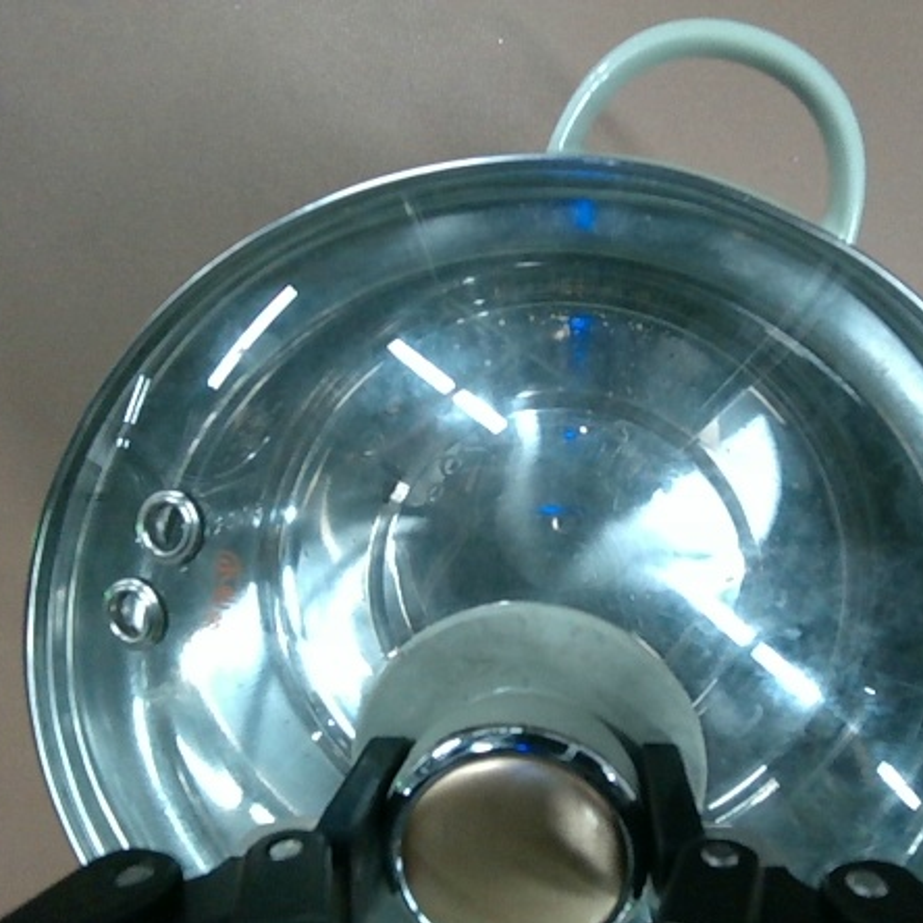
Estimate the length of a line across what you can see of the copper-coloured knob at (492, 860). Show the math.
True span ≈ 3.7 cm
Opposite edges: (397, 872), (624, 845)
Span in the image = √((624 − 397)² + (872 − 845)²) = 229 px
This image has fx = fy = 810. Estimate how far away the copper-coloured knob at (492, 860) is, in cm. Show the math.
Distance from the camera = focal length × true span ÷ span in the image = 810 × 3.7 ÷ 229 = 13.1 cm
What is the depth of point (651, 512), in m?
0.194
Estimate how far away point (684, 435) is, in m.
0.187
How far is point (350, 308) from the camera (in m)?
0.176
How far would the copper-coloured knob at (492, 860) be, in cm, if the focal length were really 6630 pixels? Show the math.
Distance from the camera = focal length × true span ÷ span in the image = 6630 × 3.7 ÷ 229 = 107.1 cm
